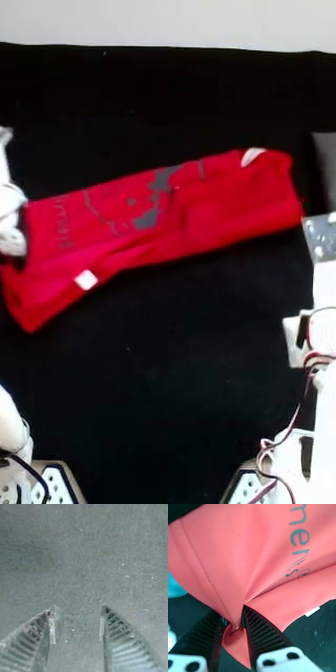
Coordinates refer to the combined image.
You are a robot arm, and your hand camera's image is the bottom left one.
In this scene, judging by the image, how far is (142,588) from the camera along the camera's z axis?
180 mm

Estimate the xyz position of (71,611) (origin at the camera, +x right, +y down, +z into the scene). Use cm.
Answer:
(-0.9, 1.8, 17.5)

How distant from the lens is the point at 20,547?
0.164m

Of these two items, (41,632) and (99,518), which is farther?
(99,518)

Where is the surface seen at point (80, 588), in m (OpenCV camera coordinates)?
(-0.002, 0.000, 0.173)

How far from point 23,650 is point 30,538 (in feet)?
0.308

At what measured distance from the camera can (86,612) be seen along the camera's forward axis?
0.176 m

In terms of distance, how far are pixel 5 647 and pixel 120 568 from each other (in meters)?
0.108

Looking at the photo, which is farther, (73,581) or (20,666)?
(73,581)

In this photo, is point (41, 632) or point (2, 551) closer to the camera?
point (41, 632)

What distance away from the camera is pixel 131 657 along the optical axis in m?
0.092

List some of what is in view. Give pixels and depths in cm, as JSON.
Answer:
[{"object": "counter", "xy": [60, 535], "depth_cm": 16.6}]

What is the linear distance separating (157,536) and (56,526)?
0.250ft

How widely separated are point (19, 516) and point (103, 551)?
0.219ft

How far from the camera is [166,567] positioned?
0.180 m

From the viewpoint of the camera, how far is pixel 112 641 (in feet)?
0.332

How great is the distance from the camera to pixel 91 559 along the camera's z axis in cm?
17.2

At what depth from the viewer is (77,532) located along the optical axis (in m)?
0.168
